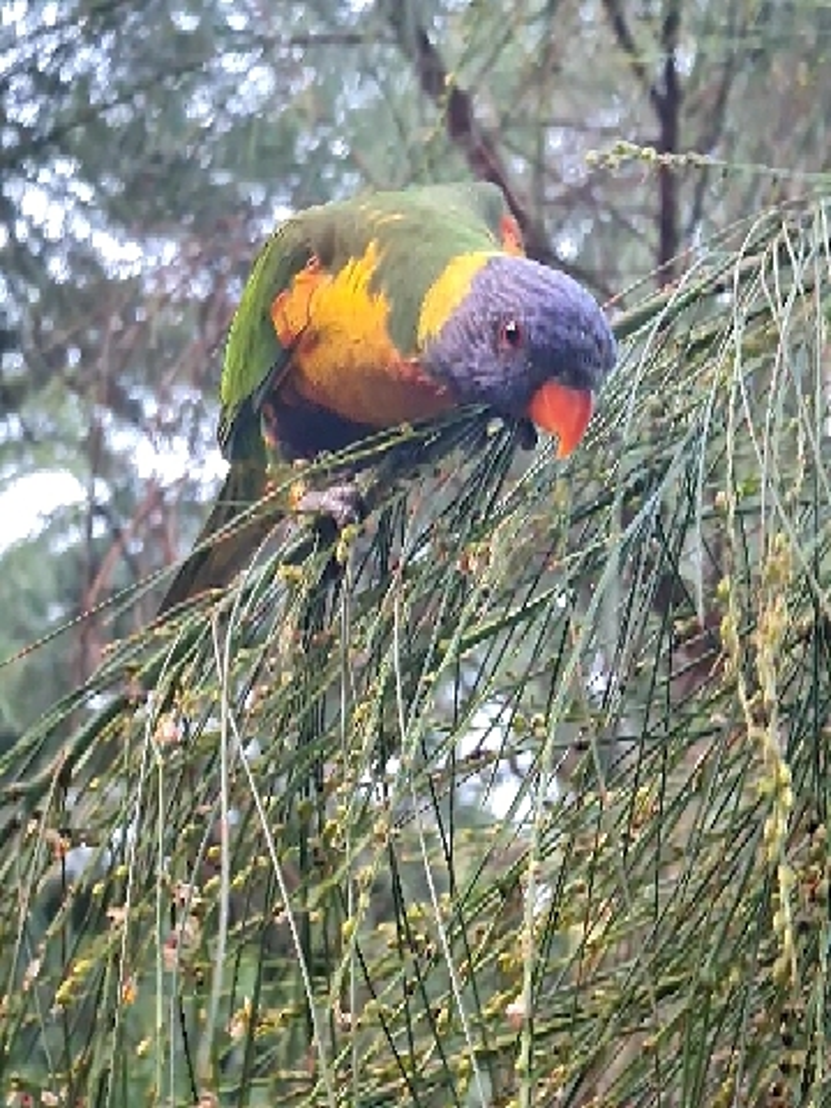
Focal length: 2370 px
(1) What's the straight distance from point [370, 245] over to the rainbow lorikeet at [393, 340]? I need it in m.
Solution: 0.053 m
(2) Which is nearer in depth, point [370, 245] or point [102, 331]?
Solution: point [370, 245]
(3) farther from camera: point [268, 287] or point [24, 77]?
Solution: point [24, 77]
